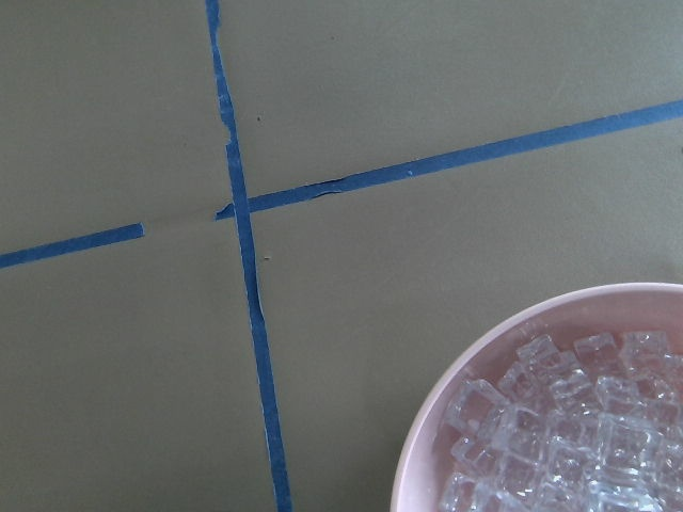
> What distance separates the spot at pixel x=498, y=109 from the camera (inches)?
Around 12.3 inches
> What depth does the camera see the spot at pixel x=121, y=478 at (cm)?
Around 32.4 centimeters
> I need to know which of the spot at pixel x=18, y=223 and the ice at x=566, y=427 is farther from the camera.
The spot at pixel x=18, y=223
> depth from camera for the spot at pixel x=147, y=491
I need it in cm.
Around 32.0 centimeters
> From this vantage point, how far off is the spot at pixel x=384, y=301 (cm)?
Around 31.0 centimeters
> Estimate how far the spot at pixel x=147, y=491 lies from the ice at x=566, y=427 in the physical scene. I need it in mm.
Around 258 millimeters
